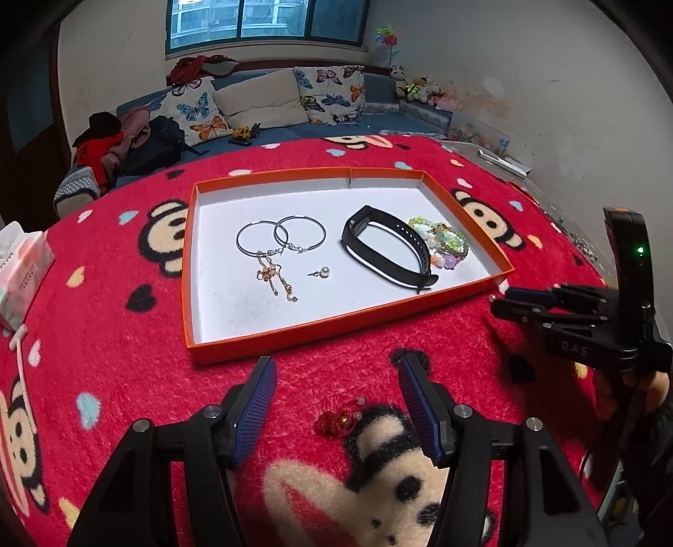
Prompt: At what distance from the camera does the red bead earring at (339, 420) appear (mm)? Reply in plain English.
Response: 138 mm from the camera.

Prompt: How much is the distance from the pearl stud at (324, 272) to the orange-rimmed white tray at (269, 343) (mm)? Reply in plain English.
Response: Somewhere around 82 mm.

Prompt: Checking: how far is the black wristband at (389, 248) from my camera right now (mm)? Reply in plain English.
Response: The black wristband at (389, 248) sits about 253 mm away.

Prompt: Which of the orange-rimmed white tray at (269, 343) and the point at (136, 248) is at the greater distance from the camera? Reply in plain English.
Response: Probably the point at (136, 248).

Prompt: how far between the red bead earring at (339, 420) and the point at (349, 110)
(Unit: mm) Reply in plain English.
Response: About 2066 mm apart.

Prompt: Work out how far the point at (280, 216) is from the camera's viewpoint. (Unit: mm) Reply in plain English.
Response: 257 mm from the camera.

